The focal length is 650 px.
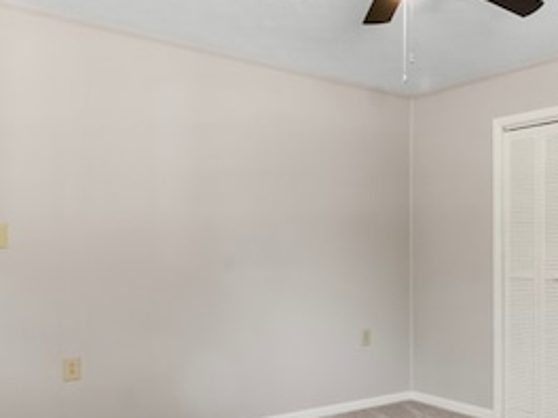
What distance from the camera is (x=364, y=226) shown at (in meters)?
4.64

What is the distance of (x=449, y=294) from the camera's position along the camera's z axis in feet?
14.5

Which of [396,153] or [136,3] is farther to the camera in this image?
[396,153]

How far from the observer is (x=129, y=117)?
3.92m

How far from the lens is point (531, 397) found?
375 cm

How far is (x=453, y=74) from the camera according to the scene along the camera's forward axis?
4.28 m

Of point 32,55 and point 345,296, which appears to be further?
point 345,296

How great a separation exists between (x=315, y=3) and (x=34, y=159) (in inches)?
62.5

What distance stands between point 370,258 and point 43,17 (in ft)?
7.66

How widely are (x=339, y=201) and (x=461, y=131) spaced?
3.19 feet

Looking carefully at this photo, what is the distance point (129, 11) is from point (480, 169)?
7.27 feet

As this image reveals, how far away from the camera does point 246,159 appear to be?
4.25 m

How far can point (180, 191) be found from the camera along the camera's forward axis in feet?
13.2

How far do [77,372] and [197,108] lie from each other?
5.29 ft

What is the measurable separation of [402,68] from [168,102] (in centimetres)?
142

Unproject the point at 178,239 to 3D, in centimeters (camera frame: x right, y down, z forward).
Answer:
(-54, 19, 398)

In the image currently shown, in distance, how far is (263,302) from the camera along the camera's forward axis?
4207 millimetres

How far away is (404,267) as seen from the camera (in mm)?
4761

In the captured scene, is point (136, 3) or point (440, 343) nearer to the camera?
point (136, 3)

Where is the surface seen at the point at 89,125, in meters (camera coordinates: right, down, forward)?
(-0.93, -0.40, 3.82)

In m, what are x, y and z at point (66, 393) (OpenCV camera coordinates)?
(-1.06, 0.97, 3.61)
